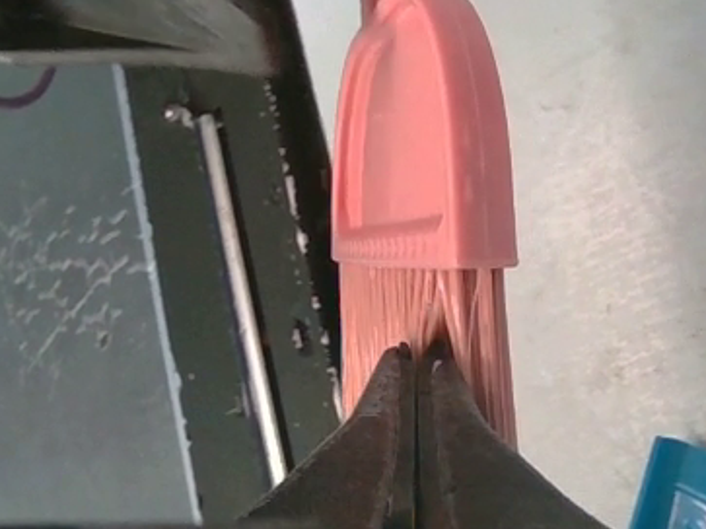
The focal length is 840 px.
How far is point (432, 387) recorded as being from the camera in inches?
4.81

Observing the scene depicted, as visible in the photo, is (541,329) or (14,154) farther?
(14,154)

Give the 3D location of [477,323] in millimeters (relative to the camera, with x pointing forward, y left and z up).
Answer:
(122, -19, -9)

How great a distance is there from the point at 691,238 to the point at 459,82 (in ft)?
0.559

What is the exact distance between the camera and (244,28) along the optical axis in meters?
0.166

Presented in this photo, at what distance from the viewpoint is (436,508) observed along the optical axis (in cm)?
8.2

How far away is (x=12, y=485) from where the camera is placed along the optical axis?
0.617 metres

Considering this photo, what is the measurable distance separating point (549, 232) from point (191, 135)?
0.752 feet

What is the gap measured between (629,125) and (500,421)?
0.189 metres

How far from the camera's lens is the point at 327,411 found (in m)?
0.385

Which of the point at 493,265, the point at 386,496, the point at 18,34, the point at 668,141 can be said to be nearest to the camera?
the point at 386,496

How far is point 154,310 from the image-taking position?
486 millimetres

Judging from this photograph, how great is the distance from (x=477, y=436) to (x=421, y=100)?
2.28 inches

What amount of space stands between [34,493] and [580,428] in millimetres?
432

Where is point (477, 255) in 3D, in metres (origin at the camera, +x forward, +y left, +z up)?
(0.118, -0.018, 0.001)

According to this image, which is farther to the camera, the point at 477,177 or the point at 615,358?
the point at 615,358

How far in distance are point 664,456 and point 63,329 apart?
0.417 meters

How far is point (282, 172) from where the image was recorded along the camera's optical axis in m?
0.412

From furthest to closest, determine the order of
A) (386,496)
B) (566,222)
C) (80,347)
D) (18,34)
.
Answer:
(80,347) > (566,222) > (18,34) > (386,496)

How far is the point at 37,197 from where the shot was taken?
0.594 metres

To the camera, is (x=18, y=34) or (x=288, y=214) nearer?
(x=18, y=34)

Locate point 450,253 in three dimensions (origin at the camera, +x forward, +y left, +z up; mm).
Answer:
(120, -14, 2)

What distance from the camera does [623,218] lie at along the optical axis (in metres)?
0.284
